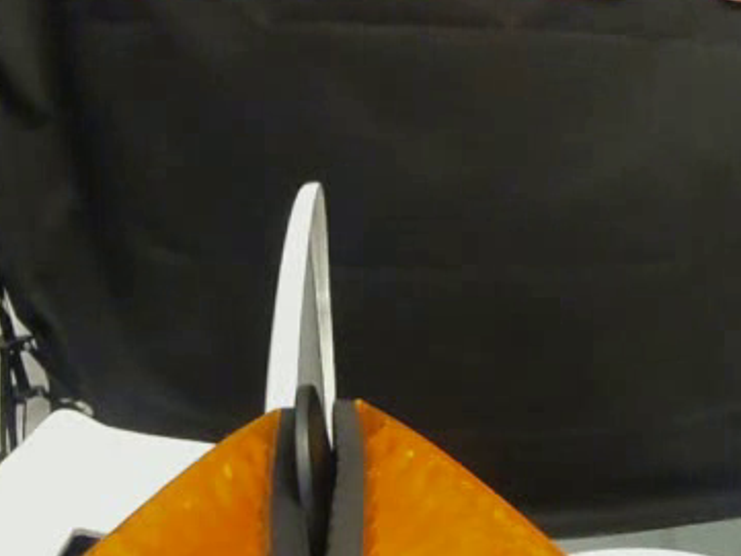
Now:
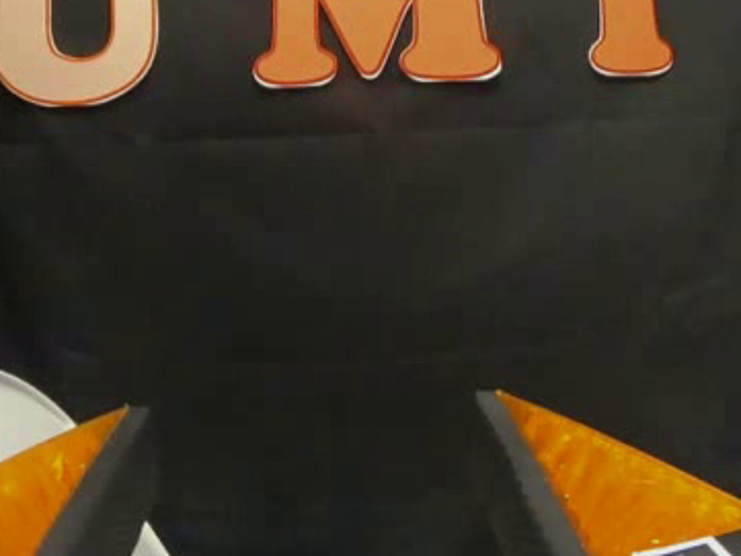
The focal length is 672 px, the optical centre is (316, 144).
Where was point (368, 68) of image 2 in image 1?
out of view
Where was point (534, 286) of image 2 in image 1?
[644, 204]
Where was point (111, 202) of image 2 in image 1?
[221, 87]
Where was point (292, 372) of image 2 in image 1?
[392, 278]
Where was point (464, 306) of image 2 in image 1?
[575, 219]
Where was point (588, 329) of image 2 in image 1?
[689, 254]
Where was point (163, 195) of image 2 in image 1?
[277, 82]
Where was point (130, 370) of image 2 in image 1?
[227, 272]
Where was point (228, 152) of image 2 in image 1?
[351, 41]
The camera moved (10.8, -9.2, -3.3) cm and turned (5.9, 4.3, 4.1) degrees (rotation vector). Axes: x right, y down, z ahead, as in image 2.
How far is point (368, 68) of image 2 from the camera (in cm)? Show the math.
Match in image 1: out of view, so can't triangulate
Depth ≈ 106.3 cm
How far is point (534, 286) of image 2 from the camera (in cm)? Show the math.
Match in image 1: (644, 204)
Lens distortion: too large to triangulate
Depth ≈ 107.7 cm
